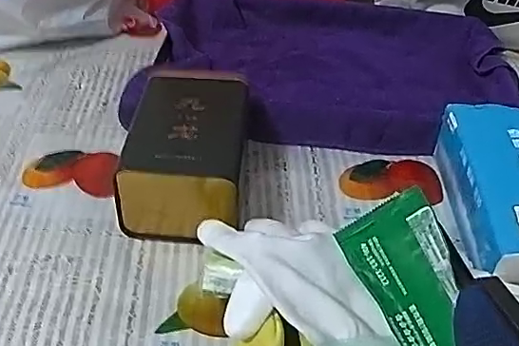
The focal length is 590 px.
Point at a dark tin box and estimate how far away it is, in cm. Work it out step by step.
Position in the image: (184, 153)
Opposite edges: (121, 151), (241, 161)
Span in pixels = √((241 − 121)² + (161 − 151)²) = 120 px
Real span ≈ 7.8 cm
Depth = focal length × real span / span in pixels = 590 × 7.8 / 120 = 38.4 cm
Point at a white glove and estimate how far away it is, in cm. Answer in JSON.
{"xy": [298, 277], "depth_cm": 29.5}
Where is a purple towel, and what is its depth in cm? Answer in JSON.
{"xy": [341, 58], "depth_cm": 58.3}
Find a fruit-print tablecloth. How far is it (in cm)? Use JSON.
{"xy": [51, 291], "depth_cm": 35.6}
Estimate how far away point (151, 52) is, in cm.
60.2
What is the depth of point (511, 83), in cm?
50.2
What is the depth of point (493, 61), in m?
0.534
